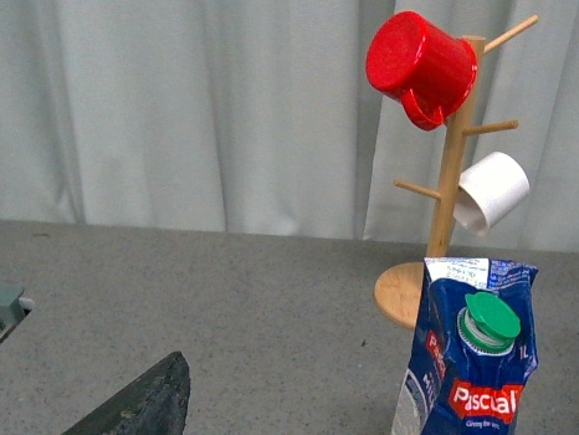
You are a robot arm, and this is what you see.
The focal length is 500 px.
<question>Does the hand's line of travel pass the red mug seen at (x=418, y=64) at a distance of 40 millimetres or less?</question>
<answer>nope</answer>
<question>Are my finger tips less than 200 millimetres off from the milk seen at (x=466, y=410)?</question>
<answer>yep</answer>
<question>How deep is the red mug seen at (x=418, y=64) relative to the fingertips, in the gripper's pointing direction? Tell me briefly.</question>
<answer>Still 340 millimetres.</answer>
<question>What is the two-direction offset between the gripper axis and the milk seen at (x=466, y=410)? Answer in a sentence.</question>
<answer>It's 52 millimetres right and 117 millimetres down.</answer>
